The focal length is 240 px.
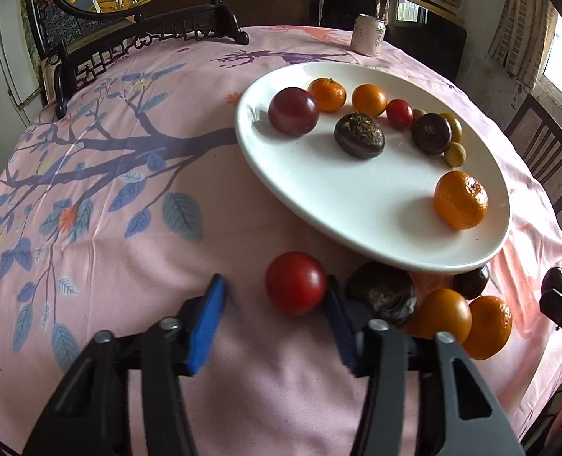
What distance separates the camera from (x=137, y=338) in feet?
0.235

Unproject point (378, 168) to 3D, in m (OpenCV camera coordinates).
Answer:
(0.079, -0.047, 0.173)

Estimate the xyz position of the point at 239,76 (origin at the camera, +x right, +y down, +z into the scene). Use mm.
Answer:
(-49, -187, 243)

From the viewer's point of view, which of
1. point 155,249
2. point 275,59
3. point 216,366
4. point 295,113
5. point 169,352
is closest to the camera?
point 169,352

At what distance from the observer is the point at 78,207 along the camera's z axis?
0.470ft

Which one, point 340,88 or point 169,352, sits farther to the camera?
point 340,88

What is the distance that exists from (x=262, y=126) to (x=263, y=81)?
2.19 inches

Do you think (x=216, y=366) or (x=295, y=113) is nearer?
(x=216, y=366)

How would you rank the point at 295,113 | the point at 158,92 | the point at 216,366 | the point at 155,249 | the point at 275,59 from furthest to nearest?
1. the point at 275,59
2. the point at 158,92
3. the point at 295,113
4. the point at 155,249
5. the point at 216,366

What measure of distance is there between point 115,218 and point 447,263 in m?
0.219

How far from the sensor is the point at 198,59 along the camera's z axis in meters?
0.295

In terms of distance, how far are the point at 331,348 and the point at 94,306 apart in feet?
0.468

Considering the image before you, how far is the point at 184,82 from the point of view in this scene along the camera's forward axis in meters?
0.241

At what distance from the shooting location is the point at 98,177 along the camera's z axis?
0.527 ft

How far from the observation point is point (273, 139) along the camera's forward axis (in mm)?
173

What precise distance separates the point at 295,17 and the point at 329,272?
3.905 feet

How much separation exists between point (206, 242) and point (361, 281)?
0.091 m

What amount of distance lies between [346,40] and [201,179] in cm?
53.7

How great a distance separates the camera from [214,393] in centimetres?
9.4

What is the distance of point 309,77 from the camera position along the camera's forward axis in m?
0.214

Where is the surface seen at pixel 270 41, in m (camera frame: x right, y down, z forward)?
(-0.018, -0.375, 0.365)

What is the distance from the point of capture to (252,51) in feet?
1.031

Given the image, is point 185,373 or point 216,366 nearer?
point 185,373
